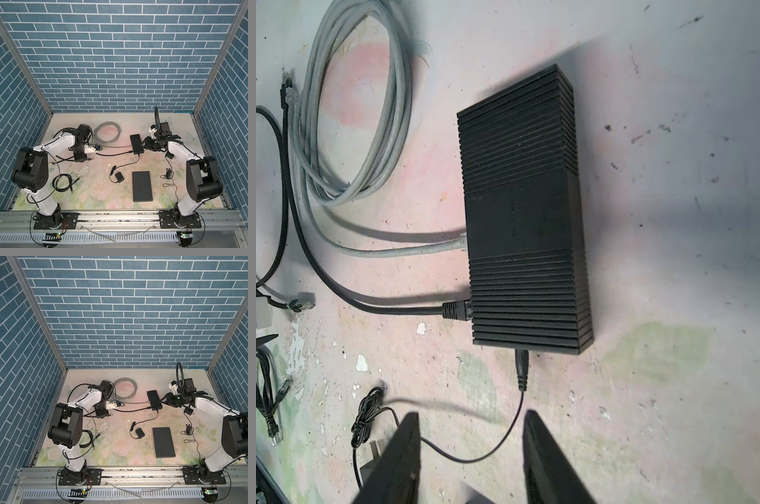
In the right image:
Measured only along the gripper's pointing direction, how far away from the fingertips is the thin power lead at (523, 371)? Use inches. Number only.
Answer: 2.5
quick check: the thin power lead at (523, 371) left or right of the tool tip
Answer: right
